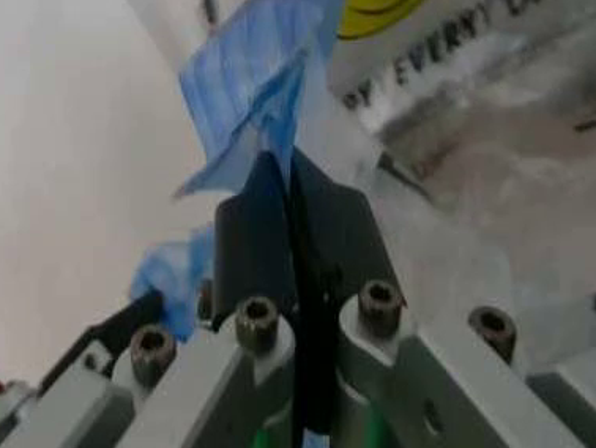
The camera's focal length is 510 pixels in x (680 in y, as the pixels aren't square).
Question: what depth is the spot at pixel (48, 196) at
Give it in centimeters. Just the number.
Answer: 57.7

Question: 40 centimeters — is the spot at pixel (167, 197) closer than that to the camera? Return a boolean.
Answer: False

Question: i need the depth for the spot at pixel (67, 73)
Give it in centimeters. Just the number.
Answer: 48.6

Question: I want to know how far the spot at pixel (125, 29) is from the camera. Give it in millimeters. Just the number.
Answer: 450

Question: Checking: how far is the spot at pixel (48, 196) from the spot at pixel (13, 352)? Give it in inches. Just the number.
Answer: 11.5

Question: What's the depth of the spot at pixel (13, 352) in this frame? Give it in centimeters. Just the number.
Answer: 75.9

